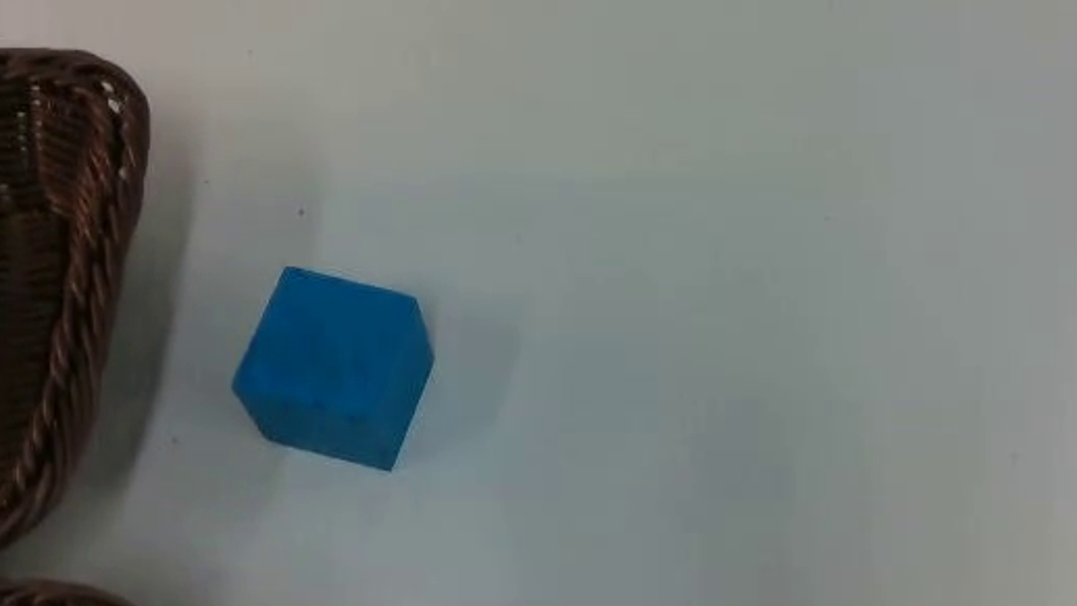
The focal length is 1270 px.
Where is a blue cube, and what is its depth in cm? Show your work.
Position in the image: (336, 365)
Edges: (251, 345), (421, 389)
Size in pixels = sqrt((421 - 251)**2 + (389 - 345)**2) = 176 px
Actual size ~ 6.3 cm
Depth = focal length * actual size / size in pixels = 1270 * 6.3 / 176 = 45.5 cm
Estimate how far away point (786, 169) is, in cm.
52.4
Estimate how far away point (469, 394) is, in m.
0.477
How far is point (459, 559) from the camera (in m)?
0.447
